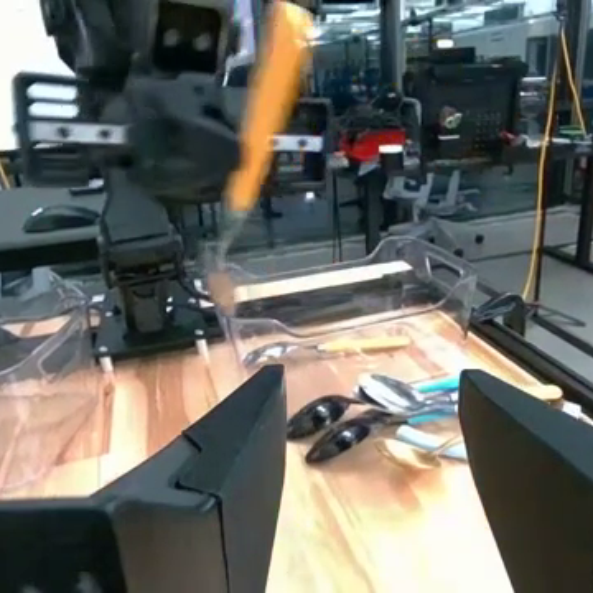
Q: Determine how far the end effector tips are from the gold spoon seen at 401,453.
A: 13.4 in.
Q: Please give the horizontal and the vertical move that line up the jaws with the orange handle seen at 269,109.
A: 1.6 in left, 2.0 in up.
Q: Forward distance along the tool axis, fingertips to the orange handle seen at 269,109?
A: 6.2 in.
